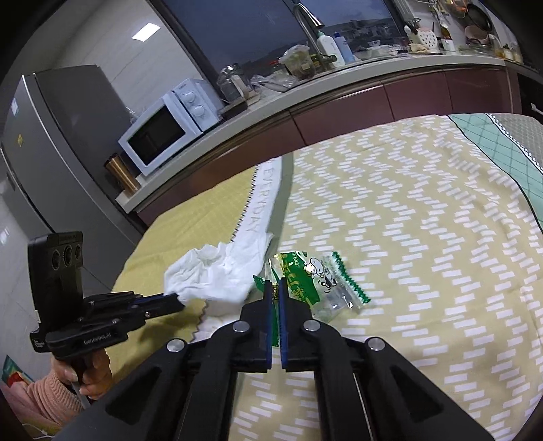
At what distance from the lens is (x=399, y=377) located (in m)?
0.051

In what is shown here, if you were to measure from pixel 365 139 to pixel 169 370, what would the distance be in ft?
1.038

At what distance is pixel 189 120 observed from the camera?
0.694 metres

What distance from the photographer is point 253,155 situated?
25.06 inches

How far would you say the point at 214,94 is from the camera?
33.63 inches

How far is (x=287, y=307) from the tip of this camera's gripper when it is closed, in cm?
2.8

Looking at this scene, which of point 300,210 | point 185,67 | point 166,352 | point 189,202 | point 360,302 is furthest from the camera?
point 185,67

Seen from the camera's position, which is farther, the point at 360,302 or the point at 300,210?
the point at 300,210

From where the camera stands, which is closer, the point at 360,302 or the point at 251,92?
the point at 360,302

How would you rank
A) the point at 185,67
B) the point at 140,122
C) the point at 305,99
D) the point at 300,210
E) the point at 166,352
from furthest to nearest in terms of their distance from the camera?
the point at 185,67 > the point at 140,122 > the point at 305,99 > the point at 300,210 > the point at 166,352

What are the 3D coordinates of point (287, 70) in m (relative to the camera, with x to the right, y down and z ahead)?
(0.071, -0.855, 0.835)

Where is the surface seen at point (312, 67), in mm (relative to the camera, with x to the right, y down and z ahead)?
(197, -841, 786)

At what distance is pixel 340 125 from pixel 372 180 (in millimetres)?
484

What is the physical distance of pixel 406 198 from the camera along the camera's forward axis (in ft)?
0.538

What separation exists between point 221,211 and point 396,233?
256mm

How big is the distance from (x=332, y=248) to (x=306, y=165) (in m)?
0.161

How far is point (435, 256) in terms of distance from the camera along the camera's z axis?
11.7cm

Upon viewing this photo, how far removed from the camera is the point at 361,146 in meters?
0.251

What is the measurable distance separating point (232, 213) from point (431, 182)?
0.259 metres

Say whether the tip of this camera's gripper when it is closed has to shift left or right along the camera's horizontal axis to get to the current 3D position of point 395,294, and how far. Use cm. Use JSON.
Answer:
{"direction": "right", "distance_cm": 8.1}

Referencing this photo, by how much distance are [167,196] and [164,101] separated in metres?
0.401

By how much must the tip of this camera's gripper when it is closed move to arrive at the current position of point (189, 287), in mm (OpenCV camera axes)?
(-79, 14, 48)

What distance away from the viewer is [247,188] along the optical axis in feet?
1.084

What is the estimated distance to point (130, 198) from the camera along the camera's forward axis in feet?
2.293

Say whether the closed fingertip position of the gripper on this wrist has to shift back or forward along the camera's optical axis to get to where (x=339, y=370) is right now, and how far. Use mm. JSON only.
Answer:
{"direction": "back", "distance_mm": 74}

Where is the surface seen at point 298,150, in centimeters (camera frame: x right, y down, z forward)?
(4.1, -13.6, 31.9)

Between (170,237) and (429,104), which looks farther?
(429,104)
